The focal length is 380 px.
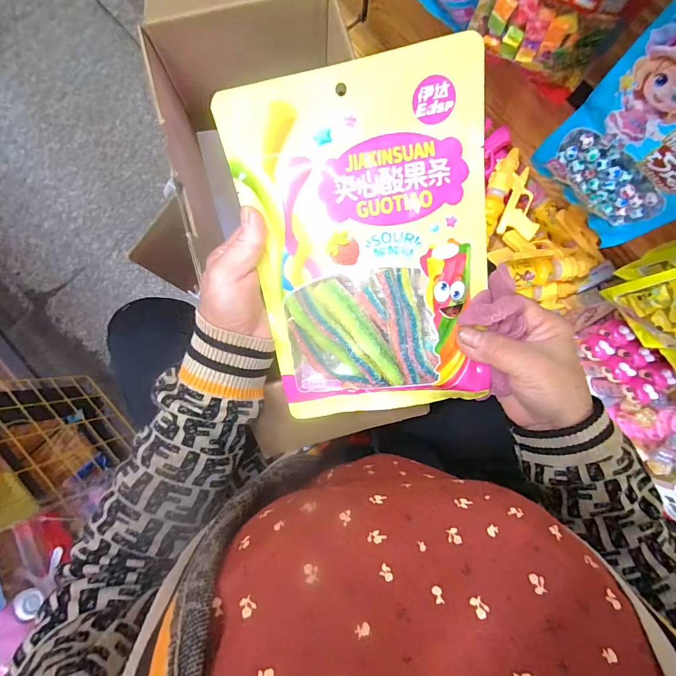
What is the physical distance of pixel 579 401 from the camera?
0.264 metres

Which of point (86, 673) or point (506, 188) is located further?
point (506, 188)

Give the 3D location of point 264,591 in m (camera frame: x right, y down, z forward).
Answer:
(-0.035, 0.120, 0.178)

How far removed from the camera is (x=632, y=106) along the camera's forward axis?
0.363m

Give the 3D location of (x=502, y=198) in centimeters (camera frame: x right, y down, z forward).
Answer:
(32.9, -27.9, 75.0)

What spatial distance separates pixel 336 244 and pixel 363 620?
8.64 inches

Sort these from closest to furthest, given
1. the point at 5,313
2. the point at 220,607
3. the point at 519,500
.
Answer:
the point at 220,607, the point at 519,500, the point at 5,313

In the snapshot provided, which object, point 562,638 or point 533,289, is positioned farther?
point 533,289

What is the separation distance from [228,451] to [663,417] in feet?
2.454

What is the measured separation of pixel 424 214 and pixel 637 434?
725 mm

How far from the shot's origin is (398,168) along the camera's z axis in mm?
251

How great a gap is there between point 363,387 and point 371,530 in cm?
12.0

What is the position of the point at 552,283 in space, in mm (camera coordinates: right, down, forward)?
(431, -109, 754)

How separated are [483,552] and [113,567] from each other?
0.814ft

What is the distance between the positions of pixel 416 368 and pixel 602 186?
36.5 cm

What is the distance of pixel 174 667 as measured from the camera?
0.152 m

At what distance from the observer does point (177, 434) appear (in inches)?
11.14

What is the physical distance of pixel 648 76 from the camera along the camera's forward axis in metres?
0.341

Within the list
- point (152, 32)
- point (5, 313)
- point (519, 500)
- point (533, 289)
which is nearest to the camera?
point (519, 500)

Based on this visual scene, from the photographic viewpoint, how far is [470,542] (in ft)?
0.637

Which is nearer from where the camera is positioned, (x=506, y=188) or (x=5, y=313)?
(x=506, y=188)

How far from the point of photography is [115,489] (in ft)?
0.926

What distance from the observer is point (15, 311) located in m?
0.860
